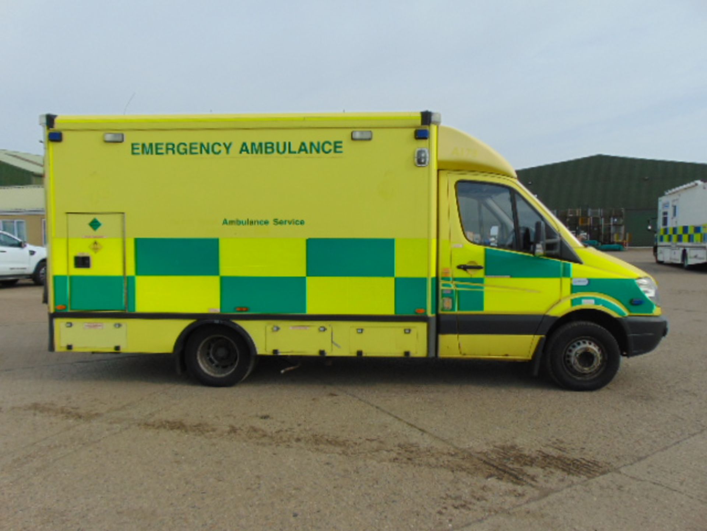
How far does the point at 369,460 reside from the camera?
12.5 feet

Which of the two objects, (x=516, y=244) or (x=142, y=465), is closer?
(x=142, y=465)

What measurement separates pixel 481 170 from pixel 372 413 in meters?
2.55

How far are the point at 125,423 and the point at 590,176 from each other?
4765 centimetres

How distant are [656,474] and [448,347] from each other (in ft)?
6.86

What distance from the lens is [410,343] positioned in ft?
17.1

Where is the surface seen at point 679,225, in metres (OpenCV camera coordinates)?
(11.95, -1.48, 19.59)

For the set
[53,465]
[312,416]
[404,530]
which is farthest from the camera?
[312,416]

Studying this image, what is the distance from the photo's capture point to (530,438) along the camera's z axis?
4.19m

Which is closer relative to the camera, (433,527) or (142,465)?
(433,527)

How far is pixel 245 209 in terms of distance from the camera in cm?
519

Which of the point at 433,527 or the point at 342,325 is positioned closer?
the point at 433,527

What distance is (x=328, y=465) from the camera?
3.71m

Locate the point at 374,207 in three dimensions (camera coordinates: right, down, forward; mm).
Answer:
(200, -553, 5133)

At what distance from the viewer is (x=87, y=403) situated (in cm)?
504

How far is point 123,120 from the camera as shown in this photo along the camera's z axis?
5.20 m

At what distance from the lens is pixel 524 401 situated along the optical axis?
5051 millimetres

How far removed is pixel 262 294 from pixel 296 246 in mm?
589

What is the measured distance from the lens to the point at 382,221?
5137 millimetres

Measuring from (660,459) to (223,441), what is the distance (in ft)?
10.5

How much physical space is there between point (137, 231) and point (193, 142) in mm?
1041

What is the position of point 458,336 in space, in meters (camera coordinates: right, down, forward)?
(1.03, 0.70, 5.26)

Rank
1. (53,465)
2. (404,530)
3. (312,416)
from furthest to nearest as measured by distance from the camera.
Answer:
(312,416)
(53,465)
(404,530)
